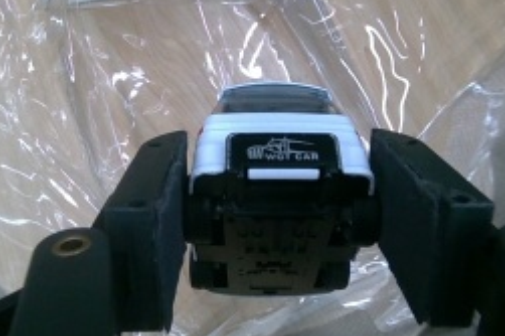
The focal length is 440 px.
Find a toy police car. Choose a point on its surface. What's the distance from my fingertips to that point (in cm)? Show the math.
Where the fingertips would meet: pixel (277, 158), depth ≈ 11.2 cm
Toy police car: pixel (276, 218), depth ≈ 9.1 cm
Ahead = object depth - fingertip depth = 9.1 - 11.2 = -2.1 cm
Right of the fingertips ≈ -0.2 cm
Down from the fingertips ≈ 1.1 cm
Distance = √(ahead² + right² + down²) = √((-2.1)² + (-0.2)² + 1.1²) = 2.4 cm
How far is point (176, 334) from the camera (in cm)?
24.4
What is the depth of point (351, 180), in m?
0.09
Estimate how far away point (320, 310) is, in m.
0.26
